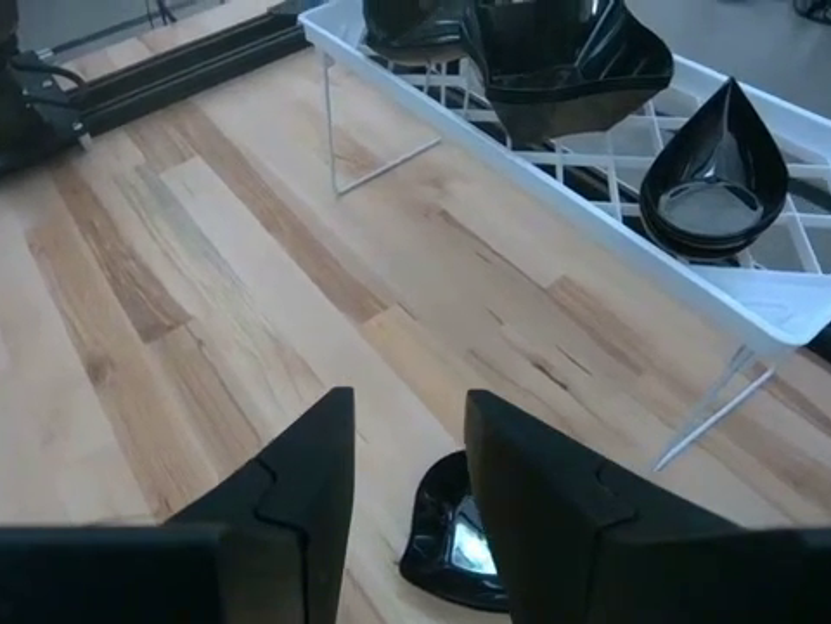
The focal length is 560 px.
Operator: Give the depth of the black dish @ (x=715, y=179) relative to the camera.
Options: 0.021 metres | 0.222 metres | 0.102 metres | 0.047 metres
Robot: 0.222 metres
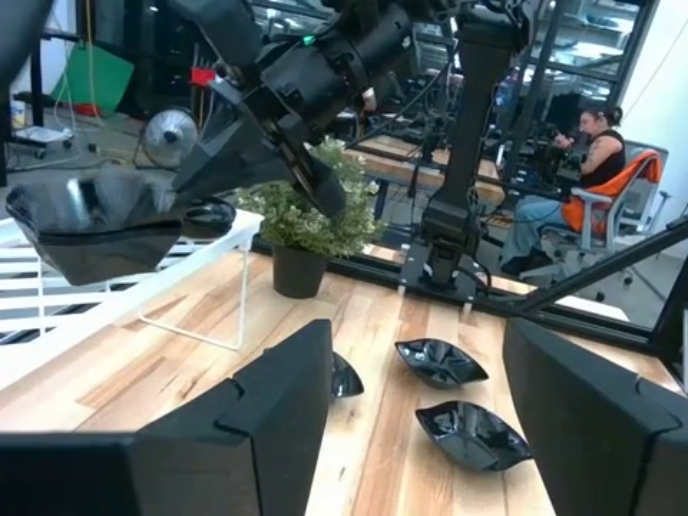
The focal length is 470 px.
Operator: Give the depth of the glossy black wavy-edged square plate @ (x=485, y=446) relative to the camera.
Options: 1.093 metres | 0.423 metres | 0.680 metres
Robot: 0.423 metres
